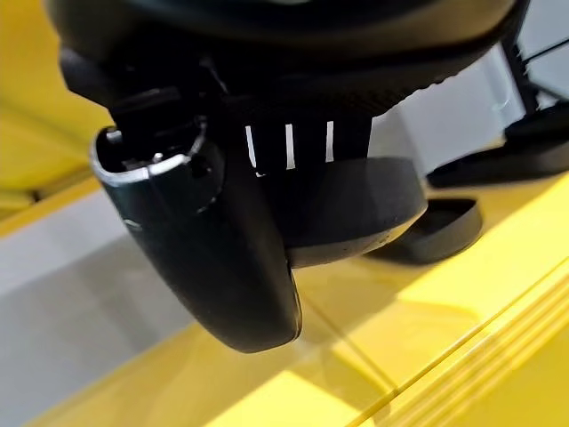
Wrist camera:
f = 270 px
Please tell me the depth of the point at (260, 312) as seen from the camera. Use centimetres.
7.6 centimetres
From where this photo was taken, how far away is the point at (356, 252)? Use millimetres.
91 millimetres
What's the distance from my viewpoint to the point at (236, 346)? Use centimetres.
8.7 centimetres
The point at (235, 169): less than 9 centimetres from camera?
yes
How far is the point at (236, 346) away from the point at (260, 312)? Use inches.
0.8 inches
